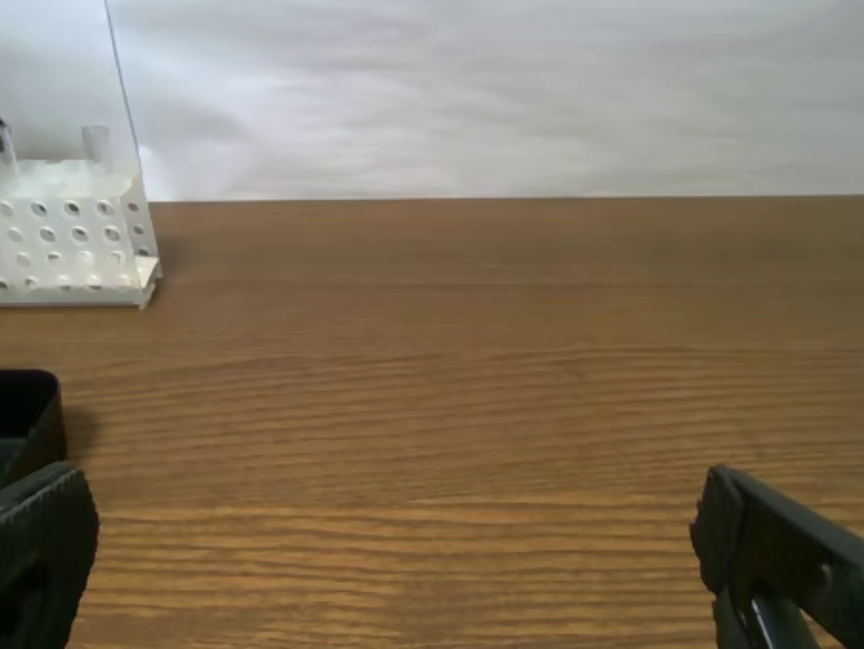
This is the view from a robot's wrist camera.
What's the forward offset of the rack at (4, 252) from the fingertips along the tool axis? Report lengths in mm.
About 295 millimetres.
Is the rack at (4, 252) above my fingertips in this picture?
Yes.
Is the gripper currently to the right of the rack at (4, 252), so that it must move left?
Yes.
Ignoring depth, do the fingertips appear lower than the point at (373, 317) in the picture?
Yes.
